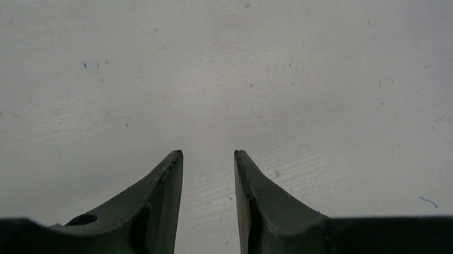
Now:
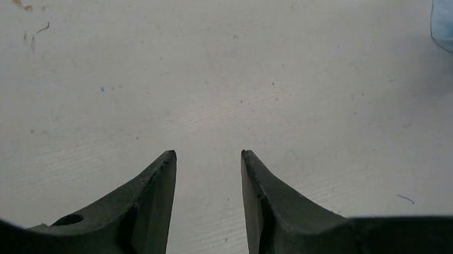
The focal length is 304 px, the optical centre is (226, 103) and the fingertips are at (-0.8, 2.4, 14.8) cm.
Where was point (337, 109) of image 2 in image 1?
[361, 98]
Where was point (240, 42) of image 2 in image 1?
[254, 13]
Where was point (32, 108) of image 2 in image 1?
out of view
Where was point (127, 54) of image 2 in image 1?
[115, 23]
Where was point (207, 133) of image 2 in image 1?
[209, 121]
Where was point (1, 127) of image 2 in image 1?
out of view
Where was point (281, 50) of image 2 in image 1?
[302, 25]
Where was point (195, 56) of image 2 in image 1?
[198, 27]
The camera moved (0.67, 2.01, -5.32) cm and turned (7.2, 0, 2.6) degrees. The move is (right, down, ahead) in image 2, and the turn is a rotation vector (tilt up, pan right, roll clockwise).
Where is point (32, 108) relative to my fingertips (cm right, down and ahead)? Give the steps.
Same point in image 1: out of view, so can't triangulate
Depth ≈ 29.9 cm
Right of the camera ≈ -19.4 cm
Down from the camera ≈ 0.5 cm
From the fingertips = (right, down, depth) - fingertips = (-19.4, 0.5, 29.9) - (-0.8, 2.4, 14.8) = (-18.6, -1.9, 15.1) cm
Between the fingers? no
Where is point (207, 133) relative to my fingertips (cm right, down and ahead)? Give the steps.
Same point in image 1: (209, 121)
Lens distortion: small
Without the rotation = (209, 121) rotated by (-7.2, 0, -2.6) degrees = (210, 161)
Shift in y = 161 - 133 = 28 px
Pixels from centre = 161 - 103 = 58 px
Depth = (focal length * move down - pixels from centre * move ahead) / shift = (304 * 2.01 - 58 * (-5.32)) / 28 = (611.04 - (-308.56)) / 28 = 919.6 / 28 = 32.8 cm
Right of the camera = (x - centre x) * depth / focal length = (207 - 226) * 32.8 / 304 = -2.0 cm
Down from the camera = (y - centre y) * depth / focal length = (133 - 103) * 32.8 / 304 = 3.2 cm
From the fingertips = (right, down, depth) - fingertips = (-2.0, 3.2, 32.8) - (-0.8, 2.4, 14.8) = (-1.2, 0.8, 18.0) cm
Between the fingers? no
